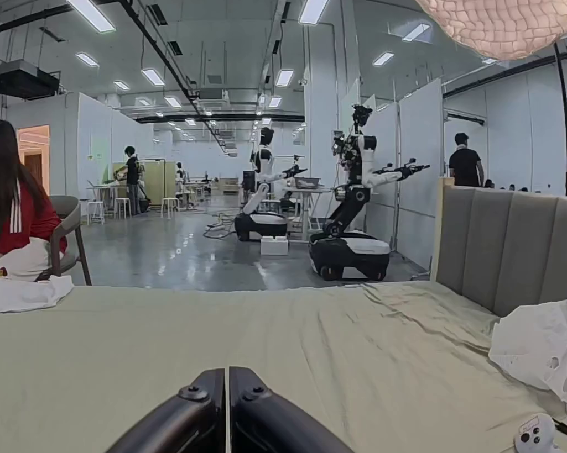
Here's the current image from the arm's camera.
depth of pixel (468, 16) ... 3.1ft
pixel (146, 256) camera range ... 10.9ft
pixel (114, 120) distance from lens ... 21.2ft
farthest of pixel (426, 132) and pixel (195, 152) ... pixel (195, 152)
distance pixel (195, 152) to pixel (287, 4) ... 12.8ft
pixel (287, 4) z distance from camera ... 18.1ft
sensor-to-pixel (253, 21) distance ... 19.3ft
